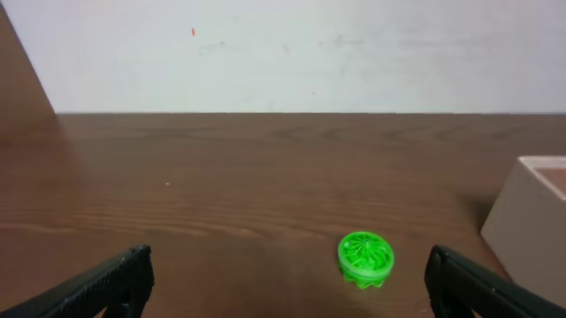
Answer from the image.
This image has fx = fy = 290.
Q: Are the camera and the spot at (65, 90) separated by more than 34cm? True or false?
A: True.
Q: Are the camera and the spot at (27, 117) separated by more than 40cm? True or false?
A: True.
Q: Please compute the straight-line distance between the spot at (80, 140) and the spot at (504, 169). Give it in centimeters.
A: 72.1cm.
